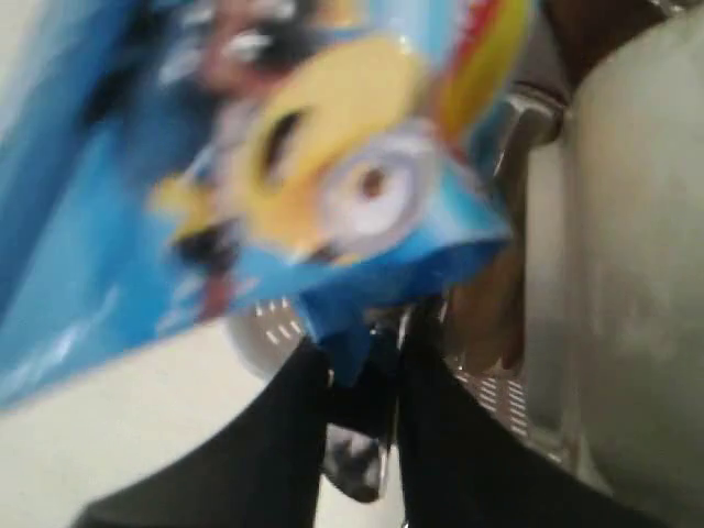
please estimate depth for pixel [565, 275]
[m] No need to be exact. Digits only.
0.08

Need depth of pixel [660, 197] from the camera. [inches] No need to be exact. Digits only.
3

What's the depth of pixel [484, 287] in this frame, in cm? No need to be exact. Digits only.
14

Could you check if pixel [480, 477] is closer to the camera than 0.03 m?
No.

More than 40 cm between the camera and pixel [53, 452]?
No.

